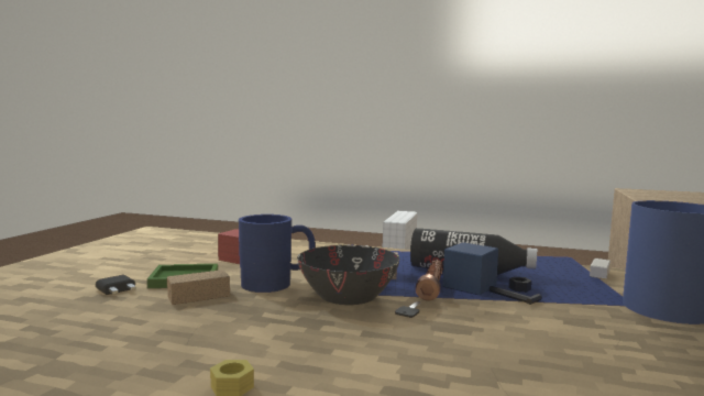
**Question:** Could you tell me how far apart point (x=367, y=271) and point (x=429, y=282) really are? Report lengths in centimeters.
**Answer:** 9.4

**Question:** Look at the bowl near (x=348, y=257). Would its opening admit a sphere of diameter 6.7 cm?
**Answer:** Yes

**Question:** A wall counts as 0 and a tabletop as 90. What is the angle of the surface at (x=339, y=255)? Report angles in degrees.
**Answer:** 23

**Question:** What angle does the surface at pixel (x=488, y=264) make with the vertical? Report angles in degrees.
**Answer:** 0

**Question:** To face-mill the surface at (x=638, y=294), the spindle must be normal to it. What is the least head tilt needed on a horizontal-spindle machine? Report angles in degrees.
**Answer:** 0

